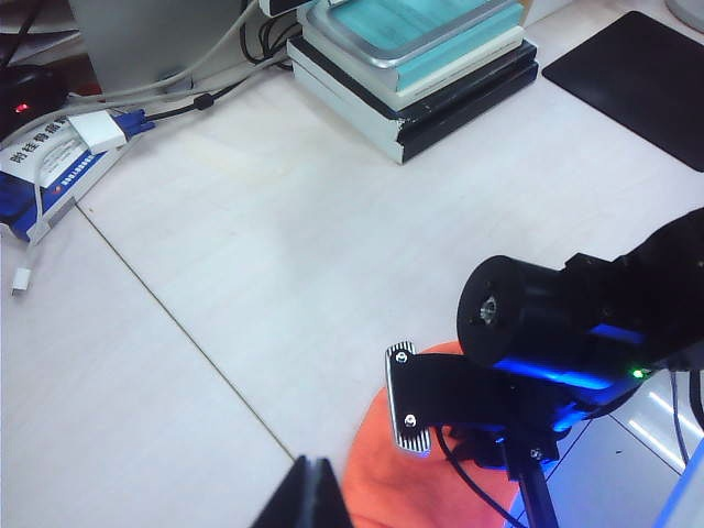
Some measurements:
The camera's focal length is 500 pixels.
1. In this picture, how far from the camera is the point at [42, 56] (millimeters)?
563mm
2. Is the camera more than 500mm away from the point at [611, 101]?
yes
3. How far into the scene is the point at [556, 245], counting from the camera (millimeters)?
579mm
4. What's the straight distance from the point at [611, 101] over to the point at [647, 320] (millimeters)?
600mm
